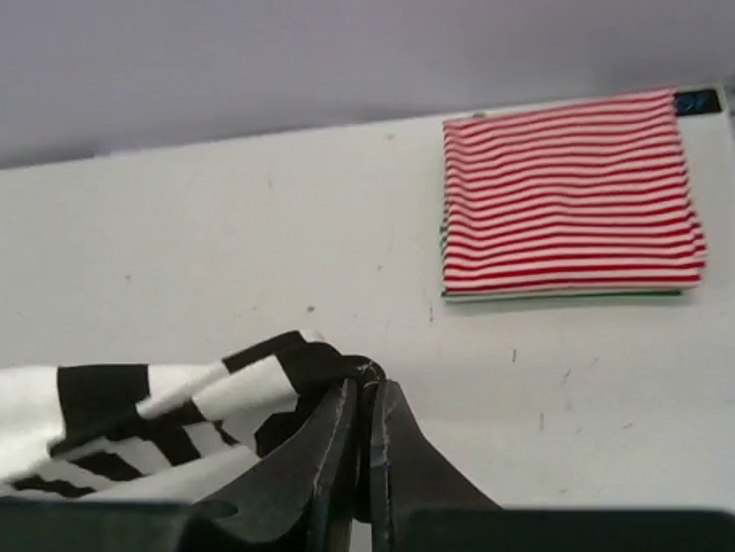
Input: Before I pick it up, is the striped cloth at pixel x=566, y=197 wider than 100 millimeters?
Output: yes
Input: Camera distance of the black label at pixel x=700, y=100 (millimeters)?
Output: roughly 593 millimeters
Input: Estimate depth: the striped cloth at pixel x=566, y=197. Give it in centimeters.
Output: roughly 51.6 centimeters
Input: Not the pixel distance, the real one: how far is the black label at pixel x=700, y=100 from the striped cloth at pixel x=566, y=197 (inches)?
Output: roughly 7.9 inches
